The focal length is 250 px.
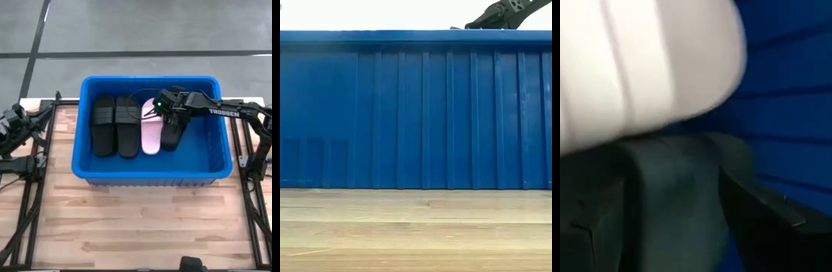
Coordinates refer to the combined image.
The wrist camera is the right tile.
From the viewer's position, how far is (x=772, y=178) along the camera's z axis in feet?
0.63

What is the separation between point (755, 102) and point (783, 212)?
12.3 centimetres

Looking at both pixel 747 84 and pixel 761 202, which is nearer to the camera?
pixel 761 202

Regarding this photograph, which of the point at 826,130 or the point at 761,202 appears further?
the point at 826,130

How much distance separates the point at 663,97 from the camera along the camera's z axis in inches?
4.99

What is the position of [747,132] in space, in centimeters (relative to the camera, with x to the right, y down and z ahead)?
(3.8, -0.3, 19.6)

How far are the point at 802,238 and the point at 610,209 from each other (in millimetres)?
48

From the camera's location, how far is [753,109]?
0.612ft

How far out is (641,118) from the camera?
120 mm

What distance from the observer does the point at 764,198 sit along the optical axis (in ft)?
0.26

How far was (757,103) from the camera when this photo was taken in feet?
0.60

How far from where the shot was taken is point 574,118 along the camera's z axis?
0.314ft

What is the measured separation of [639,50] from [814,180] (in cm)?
13.7

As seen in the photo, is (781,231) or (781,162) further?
(781,162)

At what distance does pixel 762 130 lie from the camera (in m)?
0.19

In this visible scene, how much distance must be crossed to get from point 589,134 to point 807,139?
0.438 ft

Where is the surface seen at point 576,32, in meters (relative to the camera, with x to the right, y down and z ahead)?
(-0.048, -0.042, 0.092)
